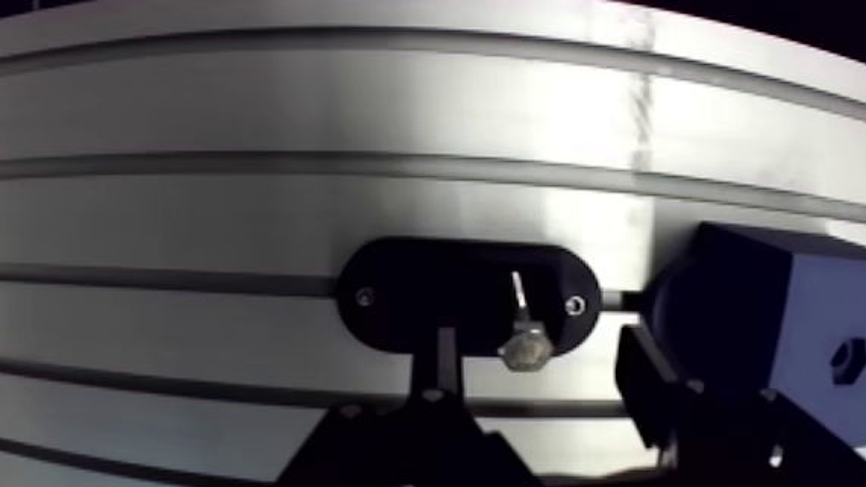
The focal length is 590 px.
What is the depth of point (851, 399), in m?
0.175
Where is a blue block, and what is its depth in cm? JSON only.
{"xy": [784, 308], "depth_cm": 16.6}
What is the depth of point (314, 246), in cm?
22.8
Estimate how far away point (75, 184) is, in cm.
21.8
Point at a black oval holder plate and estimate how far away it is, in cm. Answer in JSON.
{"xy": [420, 284], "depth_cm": 21.9}
